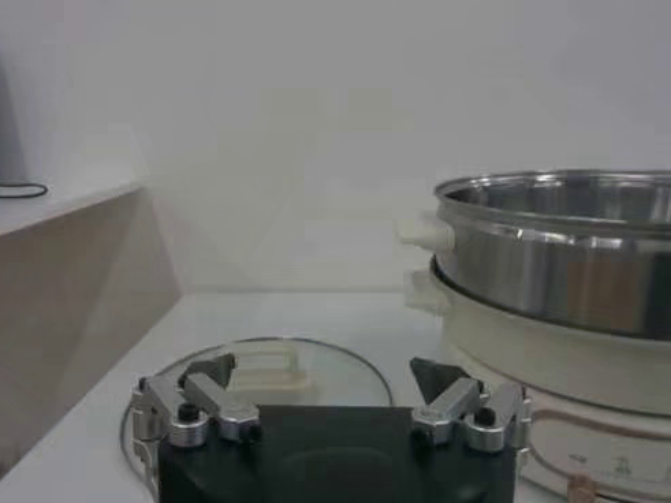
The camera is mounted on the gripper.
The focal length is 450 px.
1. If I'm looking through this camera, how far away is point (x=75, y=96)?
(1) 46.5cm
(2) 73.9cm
(2) 73.9cm
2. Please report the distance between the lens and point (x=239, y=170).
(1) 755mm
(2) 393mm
(1) 755mm
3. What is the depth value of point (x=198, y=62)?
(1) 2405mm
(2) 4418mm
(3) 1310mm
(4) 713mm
(4) 713mm
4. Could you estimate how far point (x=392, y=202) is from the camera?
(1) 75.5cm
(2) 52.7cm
(1) 75.5cm
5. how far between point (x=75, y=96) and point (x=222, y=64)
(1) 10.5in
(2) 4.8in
(1) 10.5in
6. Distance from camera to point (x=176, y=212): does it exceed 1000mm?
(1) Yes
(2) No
(2) No
